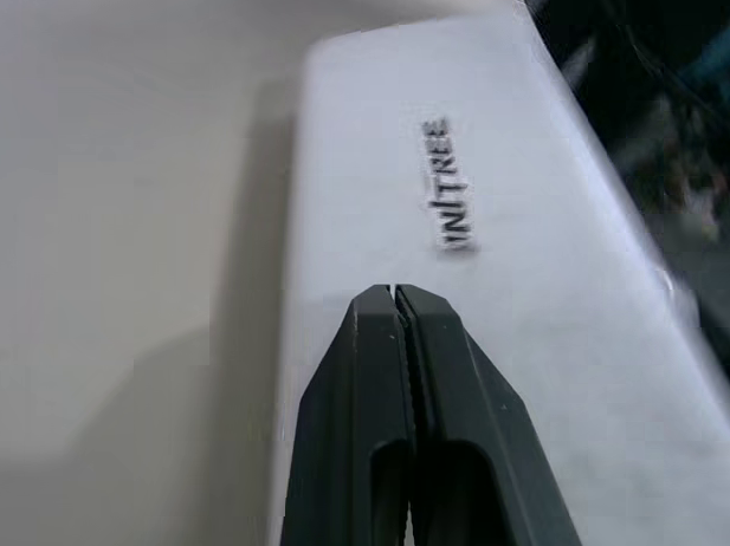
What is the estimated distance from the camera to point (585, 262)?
99mm

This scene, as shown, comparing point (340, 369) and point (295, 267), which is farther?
point (295, 267)

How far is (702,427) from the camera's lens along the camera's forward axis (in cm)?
8.0

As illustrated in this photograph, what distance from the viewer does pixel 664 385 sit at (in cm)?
8.4

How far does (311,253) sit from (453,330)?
4.8 centimetres

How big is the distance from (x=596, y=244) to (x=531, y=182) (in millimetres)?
21

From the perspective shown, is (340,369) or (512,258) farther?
(512,258)

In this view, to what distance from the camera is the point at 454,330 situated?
73 millimetres

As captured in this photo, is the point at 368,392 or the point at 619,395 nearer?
the point at 368,392

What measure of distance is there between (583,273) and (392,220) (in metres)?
0.044

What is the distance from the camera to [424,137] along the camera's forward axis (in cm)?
12.5

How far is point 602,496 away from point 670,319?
0.037 metres

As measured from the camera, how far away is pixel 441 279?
103 mm

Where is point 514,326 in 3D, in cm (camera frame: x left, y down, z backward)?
(-3.0, 1.1, -9.6)

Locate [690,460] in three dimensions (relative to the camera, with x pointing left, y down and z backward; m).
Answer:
(-0.055, 0.032, -0.079)

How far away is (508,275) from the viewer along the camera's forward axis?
10.1 centimetres

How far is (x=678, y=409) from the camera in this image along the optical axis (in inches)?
3.23
